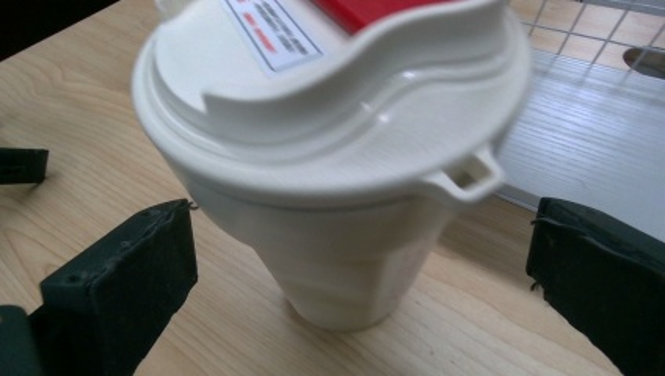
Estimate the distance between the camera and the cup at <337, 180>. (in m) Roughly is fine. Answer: 0.06 m
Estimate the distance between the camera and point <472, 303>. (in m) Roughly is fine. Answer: 0.18 m
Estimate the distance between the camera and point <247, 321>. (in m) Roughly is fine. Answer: 0.18 m
